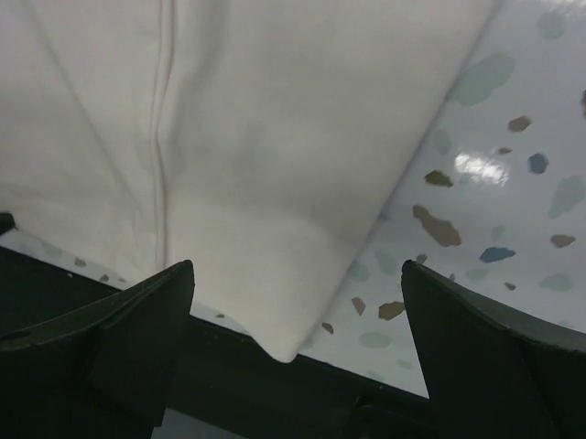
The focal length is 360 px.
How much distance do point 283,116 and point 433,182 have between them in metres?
0.079

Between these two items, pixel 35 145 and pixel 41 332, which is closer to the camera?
pixel 41 332

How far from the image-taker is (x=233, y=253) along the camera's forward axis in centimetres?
22.1

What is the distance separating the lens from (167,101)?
0.603ft

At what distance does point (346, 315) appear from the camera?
224 millimetres

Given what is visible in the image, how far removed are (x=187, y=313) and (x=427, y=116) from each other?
13.1cm

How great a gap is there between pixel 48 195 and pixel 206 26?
15.8 centimetres

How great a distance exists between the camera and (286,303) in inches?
9.05

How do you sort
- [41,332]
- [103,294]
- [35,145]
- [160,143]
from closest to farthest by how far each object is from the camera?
[41,332] → [160,143] → [35,145] → [103,294]

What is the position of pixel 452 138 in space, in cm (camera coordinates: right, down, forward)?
(6.9, -3.9, 16.1)

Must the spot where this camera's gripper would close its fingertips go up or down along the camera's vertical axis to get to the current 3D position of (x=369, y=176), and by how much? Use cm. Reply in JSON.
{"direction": "up", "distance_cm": 4.2}

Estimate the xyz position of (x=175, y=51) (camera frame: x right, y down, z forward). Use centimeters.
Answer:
(-6.0, -8.3, 17.1)

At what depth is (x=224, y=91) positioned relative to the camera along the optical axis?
17.4 centimetres

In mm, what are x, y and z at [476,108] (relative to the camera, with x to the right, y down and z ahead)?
(76, -50, 153)

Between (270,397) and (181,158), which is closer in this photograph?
(181,158)

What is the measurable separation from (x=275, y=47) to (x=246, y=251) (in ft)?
0.371

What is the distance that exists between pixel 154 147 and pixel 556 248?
0.700 feet

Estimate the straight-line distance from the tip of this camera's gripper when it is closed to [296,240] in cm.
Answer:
5.7

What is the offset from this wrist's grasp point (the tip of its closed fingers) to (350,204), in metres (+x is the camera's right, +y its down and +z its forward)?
(0.027, -0.029, 0.038)

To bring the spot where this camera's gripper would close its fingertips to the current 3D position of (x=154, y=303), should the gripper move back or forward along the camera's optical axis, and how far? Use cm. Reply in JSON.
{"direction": "back", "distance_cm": 4.2}

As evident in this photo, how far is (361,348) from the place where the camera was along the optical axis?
234 millimetres

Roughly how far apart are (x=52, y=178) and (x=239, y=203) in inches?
4.95

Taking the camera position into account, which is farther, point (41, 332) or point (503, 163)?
point (503, 163)

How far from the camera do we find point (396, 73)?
6.06 inches

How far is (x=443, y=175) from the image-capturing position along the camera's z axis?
17.0 cm

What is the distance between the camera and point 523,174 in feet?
0.529

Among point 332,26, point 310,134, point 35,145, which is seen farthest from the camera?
point 35,145
